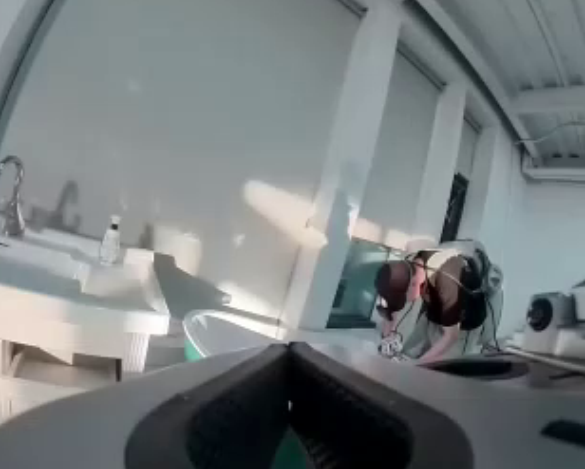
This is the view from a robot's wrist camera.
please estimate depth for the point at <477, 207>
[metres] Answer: Close to 2.562 metres.
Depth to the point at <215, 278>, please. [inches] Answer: Roughly 53.3 inches from the viewpoint.
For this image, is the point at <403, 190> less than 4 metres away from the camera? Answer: yes
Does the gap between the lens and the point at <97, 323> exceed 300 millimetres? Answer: yes
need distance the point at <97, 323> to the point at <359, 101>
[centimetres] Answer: Best guess: 159.6 centimetres.
